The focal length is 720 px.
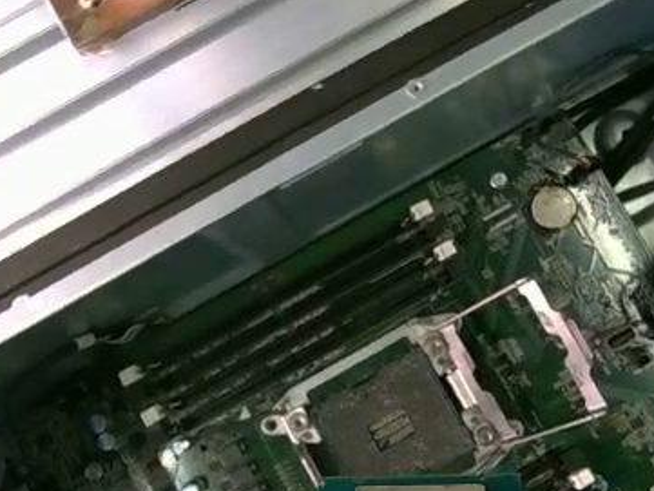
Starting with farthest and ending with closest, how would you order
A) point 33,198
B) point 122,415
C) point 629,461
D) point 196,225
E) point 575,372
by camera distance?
point 33,198 > point 122,415 > point 629,461 > point 575,372 > point 196,225

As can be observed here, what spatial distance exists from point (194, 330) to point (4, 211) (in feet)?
0.389

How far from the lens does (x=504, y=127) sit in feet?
1.049

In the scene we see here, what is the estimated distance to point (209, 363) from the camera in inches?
12.97

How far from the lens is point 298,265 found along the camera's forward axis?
0.332 metres

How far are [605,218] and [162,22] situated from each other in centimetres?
23.8

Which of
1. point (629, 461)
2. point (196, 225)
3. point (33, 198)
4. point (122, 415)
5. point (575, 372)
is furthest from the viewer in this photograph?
point (33, 198)

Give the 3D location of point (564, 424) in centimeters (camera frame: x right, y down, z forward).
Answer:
(10.6, 8.0, 31.2)

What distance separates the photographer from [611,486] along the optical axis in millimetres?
308

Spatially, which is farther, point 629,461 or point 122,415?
point 122,415

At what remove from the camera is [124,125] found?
36.9cm

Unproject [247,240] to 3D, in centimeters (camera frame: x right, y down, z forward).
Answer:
(-3.0, -0.2, 27.5)

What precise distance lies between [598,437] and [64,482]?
244 millimetres

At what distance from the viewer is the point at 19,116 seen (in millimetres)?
374

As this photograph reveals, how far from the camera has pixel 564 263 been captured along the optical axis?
323 mm

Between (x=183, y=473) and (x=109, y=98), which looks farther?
(x=109, y=98)

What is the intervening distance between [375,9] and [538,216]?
0.134 metres

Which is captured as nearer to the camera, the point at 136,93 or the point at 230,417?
the point at 230,417

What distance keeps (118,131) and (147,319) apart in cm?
10.2

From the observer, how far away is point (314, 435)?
31.9 cm

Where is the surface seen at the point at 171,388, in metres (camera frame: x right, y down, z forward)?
(-0.070, 0.065, 0.328)

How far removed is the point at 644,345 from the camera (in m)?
0.313

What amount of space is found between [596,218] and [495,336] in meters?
0.072
